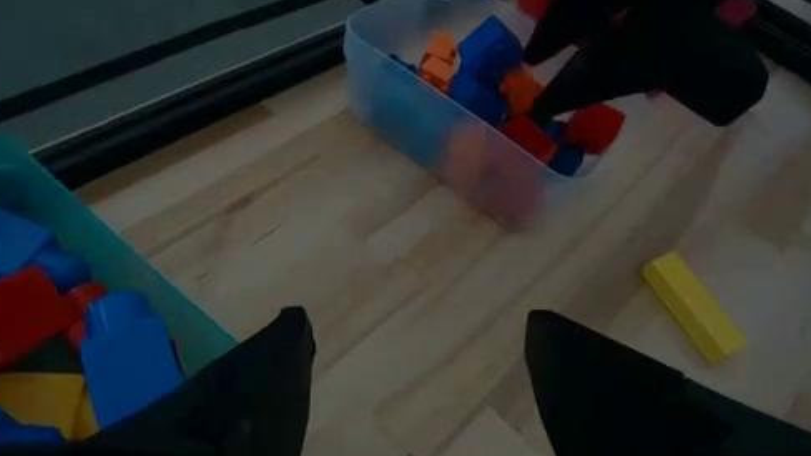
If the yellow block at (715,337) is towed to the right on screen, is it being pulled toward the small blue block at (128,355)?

no

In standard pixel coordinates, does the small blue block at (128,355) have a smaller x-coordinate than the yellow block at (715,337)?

yes

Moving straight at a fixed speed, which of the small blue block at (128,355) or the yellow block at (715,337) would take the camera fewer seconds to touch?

the small blue block

